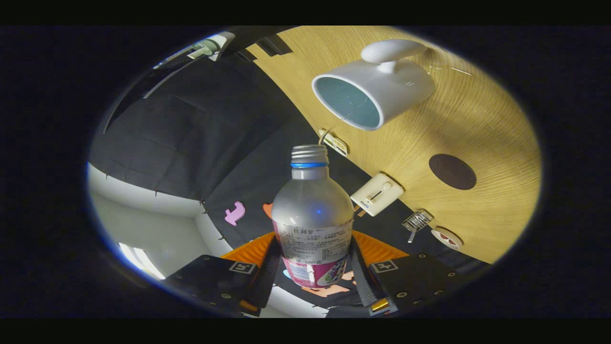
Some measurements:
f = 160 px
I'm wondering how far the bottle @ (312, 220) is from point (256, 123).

880 mm

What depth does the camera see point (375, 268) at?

68 mm

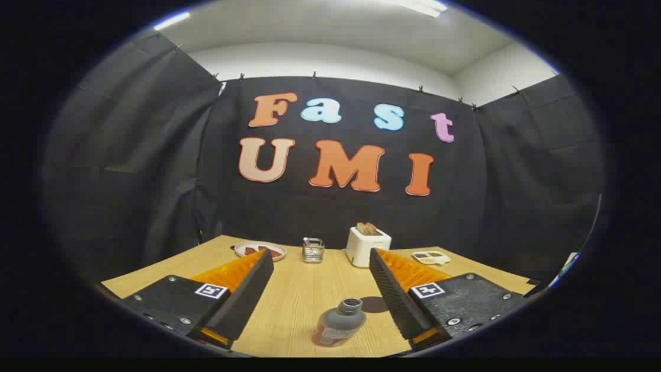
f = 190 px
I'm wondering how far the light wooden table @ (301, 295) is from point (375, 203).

681 mm

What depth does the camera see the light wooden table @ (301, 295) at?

455 mm

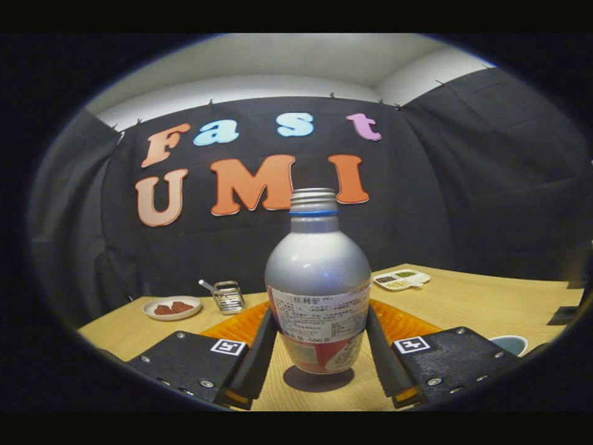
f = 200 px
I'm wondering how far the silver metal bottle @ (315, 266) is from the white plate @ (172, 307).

666 mm

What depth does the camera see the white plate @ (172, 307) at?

519 mm

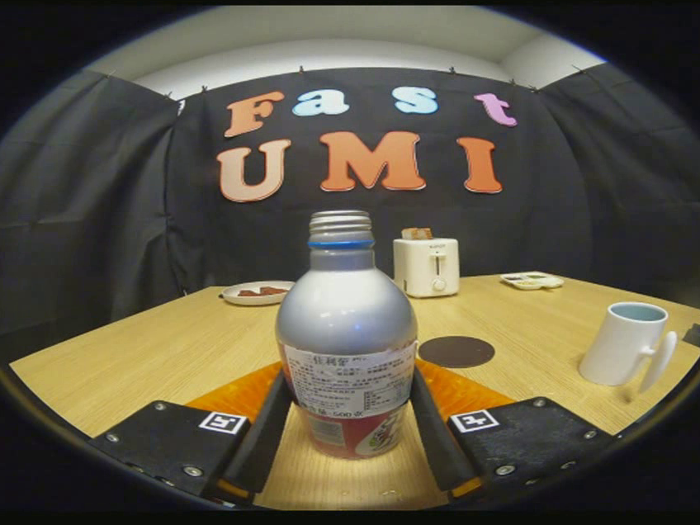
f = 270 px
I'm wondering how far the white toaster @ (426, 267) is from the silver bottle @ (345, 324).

554 mm

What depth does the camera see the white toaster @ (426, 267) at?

623 mm

